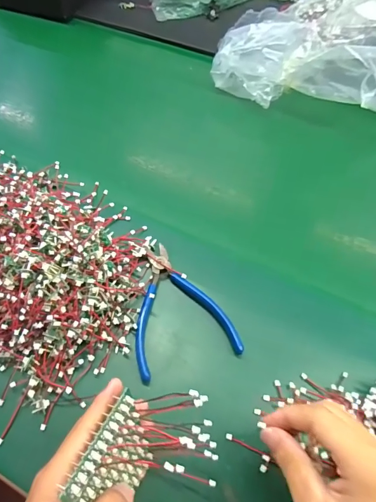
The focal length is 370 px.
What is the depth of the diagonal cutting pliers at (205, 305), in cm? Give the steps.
Opposite edges: (160, 243), (145, 384)
True size parallel to the image plane ~ 14.8 cm
Apparent size = sqrt((160 - 145)**2 + (384 - 243)**2) = 142 px
Depth = focal length * true size / apparent size = 370 * 14.8 / 142 = 38.6 cm
